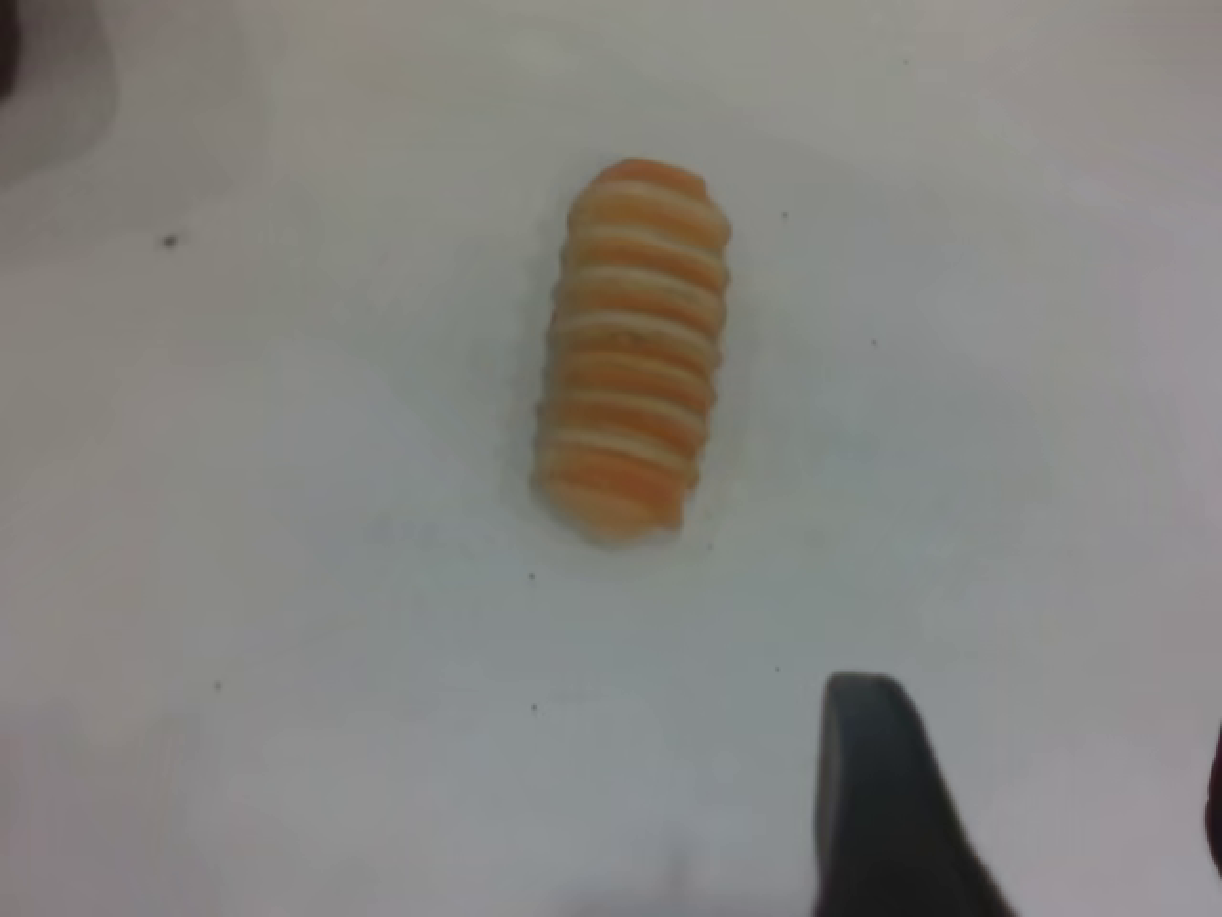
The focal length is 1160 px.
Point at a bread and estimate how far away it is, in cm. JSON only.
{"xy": [632, 344], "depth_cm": 40.3}
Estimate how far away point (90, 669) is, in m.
0.390
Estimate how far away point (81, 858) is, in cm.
37.0
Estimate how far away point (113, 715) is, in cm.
38.5
